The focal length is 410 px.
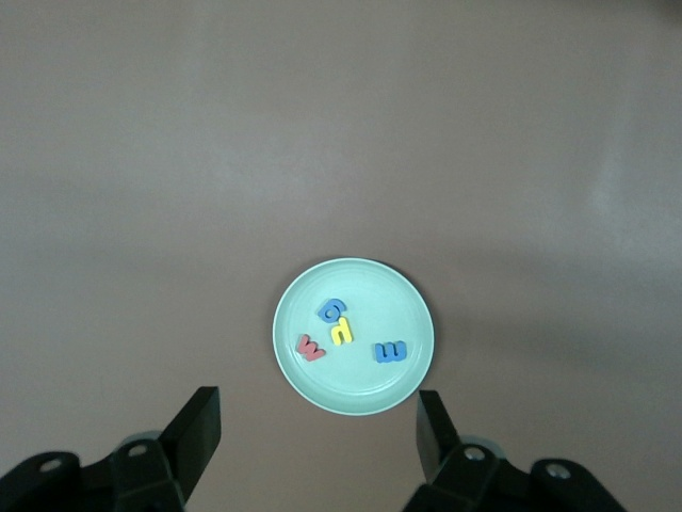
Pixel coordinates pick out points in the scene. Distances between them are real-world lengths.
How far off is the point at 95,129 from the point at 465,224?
0.498m

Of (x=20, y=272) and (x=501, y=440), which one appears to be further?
(x=20, y=272)

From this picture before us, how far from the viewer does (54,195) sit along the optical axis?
56.1 centimetres

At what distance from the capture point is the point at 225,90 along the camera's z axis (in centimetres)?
52.0

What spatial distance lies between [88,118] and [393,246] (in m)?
0.437

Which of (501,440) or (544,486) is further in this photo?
(501,440)

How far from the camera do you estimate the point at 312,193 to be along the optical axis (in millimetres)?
521

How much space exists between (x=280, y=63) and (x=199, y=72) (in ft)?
0.347

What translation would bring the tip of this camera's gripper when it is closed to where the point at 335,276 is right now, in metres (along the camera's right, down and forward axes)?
(-0.001, -0.042, 0.359)

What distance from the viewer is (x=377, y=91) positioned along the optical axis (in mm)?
498

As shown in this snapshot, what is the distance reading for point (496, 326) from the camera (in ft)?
1.680

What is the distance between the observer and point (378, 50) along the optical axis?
493 millimetres

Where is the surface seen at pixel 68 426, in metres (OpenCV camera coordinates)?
(-0.403, 0.242, 0.598)

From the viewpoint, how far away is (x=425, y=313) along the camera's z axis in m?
0.494

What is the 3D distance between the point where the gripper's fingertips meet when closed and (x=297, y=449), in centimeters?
44.5

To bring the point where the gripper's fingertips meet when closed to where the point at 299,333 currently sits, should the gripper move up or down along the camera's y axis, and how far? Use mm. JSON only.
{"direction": "down", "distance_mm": 32}

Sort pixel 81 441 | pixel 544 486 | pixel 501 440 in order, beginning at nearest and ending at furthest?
pixel 544 486 → pixel 501 440 → pixel 81 441

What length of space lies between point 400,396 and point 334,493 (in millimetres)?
180

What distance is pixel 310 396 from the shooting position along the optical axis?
52.7 cm

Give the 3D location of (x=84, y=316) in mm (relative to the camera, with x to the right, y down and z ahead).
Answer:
(-365, 78, 576)

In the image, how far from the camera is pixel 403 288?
1.664ft

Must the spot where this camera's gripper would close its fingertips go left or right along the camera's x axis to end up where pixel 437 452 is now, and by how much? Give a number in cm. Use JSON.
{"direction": "right", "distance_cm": 3.7}

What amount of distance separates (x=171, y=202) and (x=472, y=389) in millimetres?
461

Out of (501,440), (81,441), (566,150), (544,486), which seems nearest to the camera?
(544,486)

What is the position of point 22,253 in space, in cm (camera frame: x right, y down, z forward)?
(-45.3, -1.0, 57.6)

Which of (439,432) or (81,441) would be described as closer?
(439,432)

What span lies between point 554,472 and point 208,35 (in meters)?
0.578
